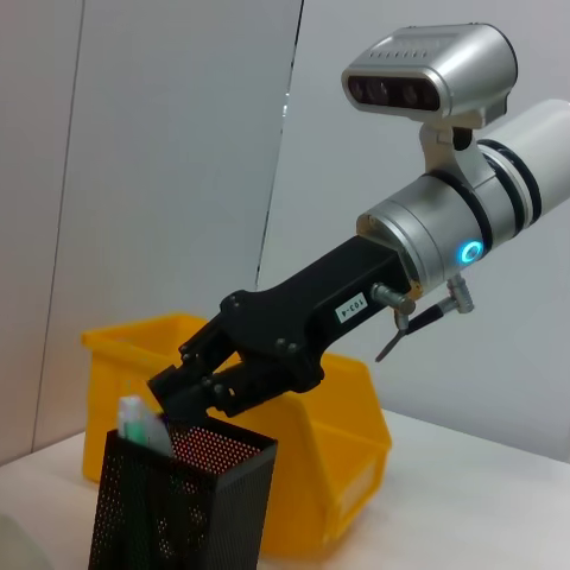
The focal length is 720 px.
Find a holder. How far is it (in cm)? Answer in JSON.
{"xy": [179, 505], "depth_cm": 37.0}
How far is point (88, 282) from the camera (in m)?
0.627
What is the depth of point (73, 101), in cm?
56.4
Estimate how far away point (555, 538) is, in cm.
60.3
